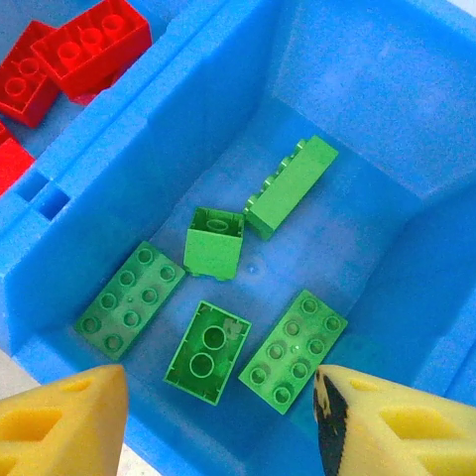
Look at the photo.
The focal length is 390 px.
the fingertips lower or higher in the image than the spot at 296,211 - Lower.
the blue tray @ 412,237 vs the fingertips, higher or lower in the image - Higher.
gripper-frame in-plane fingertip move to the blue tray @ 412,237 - 11.3 centimeters right, 2.7 centimeters down.
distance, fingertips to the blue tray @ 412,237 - 17.9 centimeters.
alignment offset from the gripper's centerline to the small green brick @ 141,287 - 4.4 centimeters left, 5.1 centimeters down.
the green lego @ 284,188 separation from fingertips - 15.2 centimeters.
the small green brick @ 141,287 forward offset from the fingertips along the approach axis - 12.0 centimeters.
